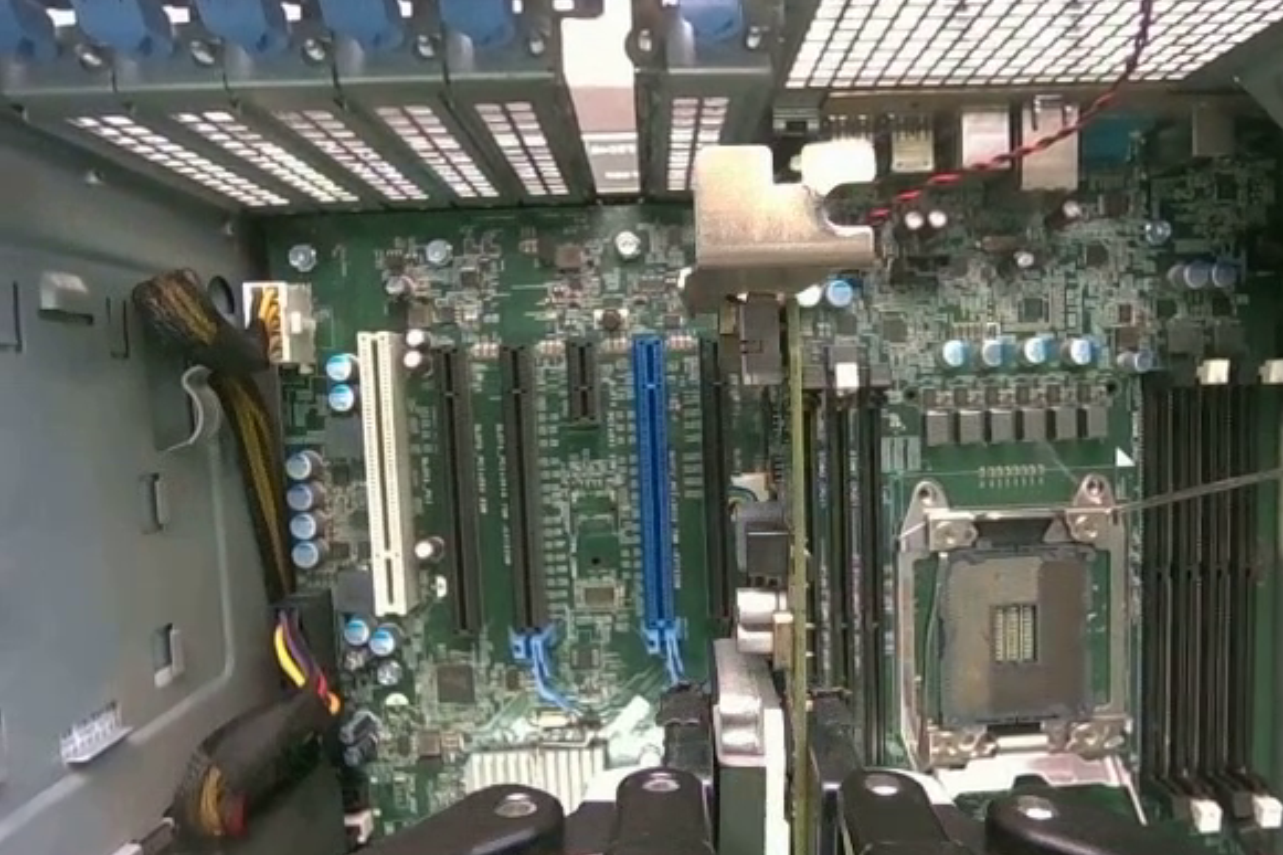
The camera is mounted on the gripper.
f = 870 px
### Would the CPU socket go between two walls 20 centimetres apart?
yep

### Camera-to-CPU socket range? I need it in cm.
Estimated at 28.3 centimetres.

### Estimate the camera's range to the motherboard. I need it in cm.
27.0 centimetres from the camera.

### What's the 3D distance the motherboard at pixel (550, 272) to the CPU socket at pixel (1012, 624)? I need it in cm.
Close to 18.6 centimetres.

